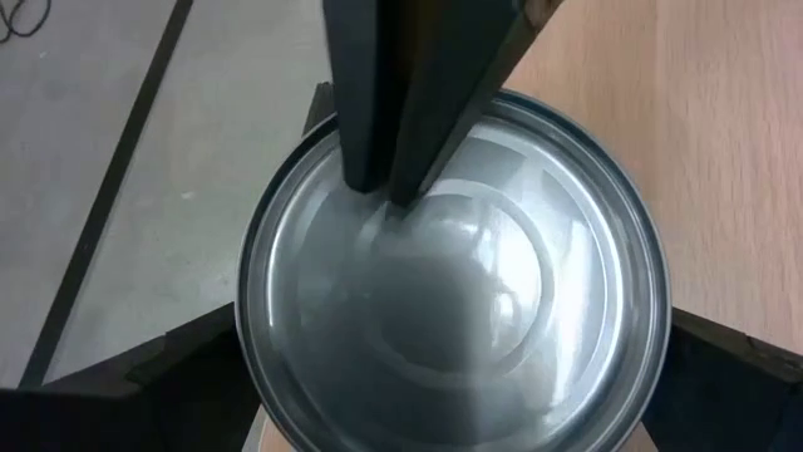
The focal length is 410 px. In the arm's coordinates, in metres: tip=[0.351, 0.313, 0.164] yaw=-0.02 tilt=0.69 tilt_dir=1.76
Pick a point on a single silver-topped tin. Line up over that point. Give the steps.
Single silver-topped tin: pixel (453, 276)
Going straight down, the gripper lands at: (442, 301)
Offset right in the image ≈ 0.005 m
Offset up in the image ≈ 0.000 m
Image right, in the arm's axes = (cos(yaw), sin(yaw)) = (cos(-0.02), sin(-0.02)) = (1.000, -0.020)
Image up, in the arm's axes = (-sin(yaw), cos(yaw)) = (0.020, 1.000)
Move = offset right × image right + offset up × image up = 0.005 × (1.000, -0.020) + 0.000 × (0.020, 1.000) = (0.005, 0.000) m
Target = tip + move = (0.351, 0.313) + (0.005, 0.000) = (0.356, 0.313) m
Length of the move = √(0.005² + 0.000²) = 0.005 m
Already lined up (within 0.02 m)? 0.005 < 0.02, so yes
